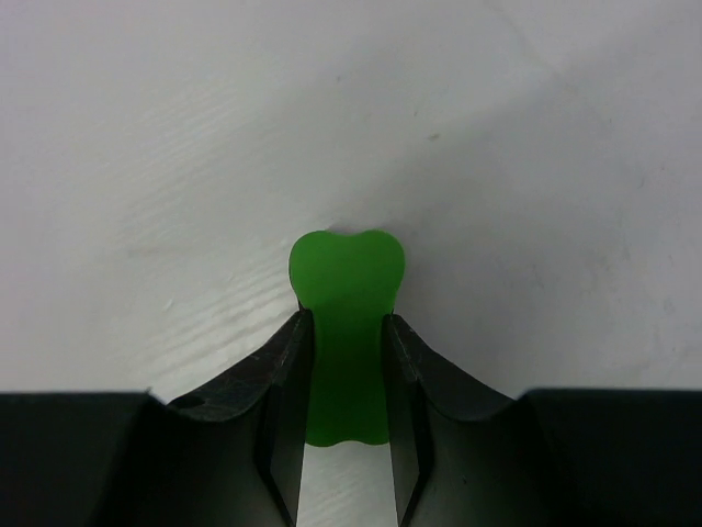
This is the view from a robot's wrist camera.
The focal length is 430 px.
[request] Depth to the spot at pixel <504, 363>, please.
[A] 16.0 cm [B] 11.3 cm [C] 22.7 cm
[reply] A
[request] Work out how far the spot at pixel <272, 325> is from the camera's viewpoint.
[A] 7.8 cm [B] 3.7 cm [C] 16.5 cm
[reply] C
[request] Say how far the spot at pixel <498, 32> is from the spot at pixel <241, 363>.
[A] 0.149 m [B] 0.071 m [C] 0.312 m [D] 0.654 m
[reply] A
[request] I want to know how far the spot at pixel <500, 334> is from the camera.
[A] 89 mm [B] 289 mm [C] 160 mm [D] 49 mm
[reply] C
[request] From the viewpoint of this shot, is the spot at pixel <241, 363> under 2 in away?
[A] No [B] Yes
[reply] A
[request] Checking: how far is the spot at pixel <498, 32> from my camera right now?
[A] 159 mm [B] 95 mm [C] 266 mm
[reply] A
